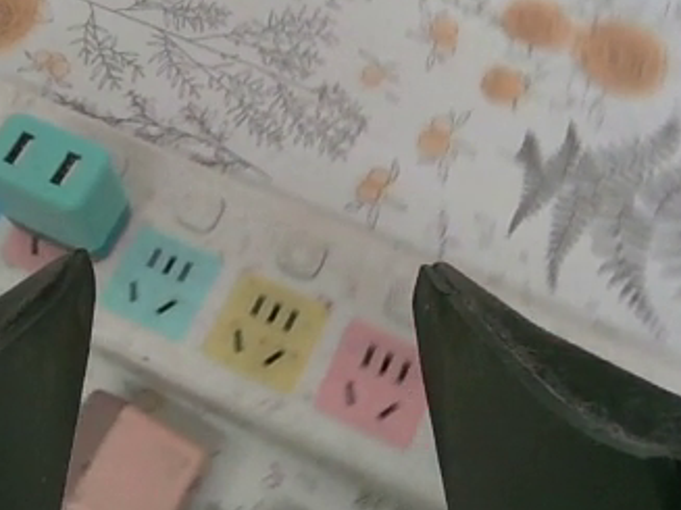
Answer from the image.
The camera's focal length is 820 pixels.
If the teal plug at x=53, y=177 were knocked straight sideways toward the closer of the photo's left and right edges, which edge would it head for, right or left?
left

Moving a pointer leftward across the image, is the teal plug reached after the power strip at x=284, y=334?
yes

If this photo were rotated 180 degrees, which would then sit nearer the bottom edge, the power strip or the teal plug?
the teal plug

